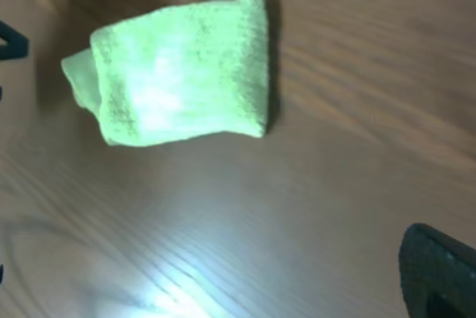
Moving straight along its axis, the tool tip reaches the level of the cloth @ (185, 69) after 9 inches.
